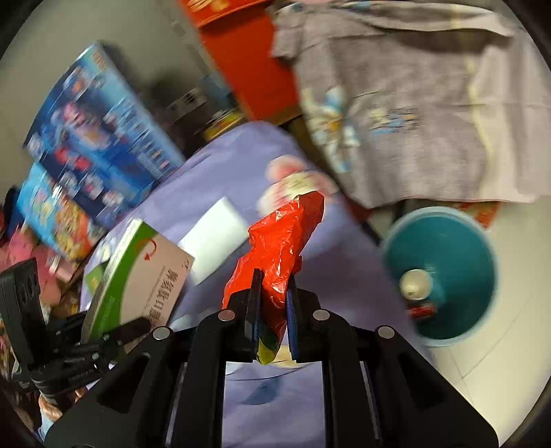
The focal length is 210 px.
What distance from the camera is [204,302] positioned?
30.8 cm

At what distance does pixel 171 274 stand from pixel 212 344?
0.16m

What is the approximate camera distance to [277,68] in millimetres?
497

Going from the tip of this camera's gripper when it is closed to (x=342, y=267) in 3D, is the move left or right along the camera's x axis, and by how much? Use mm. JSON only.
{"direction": "right", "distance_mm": 84}

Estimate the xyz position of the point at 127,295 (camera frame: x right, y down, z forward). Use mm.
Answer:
(-134, 68, 153)

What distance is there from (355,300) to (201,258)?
271mm

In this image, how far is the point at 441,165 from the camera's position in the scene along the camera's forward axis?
0.30m

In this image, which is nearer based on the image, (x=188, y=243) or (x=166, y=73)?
(x=188, y=243)

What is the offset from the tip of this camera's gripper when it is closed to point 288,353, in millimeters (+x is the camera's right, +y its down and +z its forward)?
(17, 117, 84)

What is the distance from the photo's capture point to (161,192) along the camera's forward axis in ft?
1.77

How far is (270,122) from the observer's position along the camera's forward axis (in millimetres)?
570

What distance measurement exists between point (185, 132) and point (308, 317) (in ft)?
3.13

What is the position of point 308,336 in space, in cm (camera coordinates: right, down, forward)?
(1.3, 4.1, 6.7)

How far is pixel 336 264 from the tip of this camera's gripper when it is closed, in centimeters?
14.7

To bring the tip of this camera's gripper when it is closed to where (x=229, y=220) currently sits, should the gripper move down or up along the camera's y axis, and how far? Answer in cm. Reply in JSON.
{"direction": "up", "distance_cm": 4.0}

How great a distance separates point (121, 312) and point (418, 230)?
0.44m

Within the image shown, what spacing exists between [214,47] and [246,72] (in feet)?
0.40

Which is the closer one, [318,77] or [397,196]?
[397,196]

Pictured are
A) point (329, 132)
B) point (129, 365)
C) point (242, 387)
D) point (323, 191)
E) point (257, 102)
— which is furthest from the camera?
point (257, 102)

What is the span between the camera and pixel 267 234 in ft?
0.38

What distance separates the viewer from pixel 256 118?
59.1cm

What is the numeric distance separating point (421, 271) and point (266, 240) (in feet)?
1.42

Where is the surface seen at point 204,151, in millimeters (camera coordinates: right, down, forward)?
(-183, -189, 523)

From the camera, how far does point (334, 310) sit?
0.22 m

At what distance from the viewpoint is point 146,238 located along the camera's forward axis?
0.569ft

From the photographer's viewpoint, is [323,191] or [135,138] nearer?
[323,191]

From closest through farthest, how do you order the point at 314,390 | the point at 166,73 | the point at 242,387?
the point at 314,390
the point at 242,387
the point at 166,73
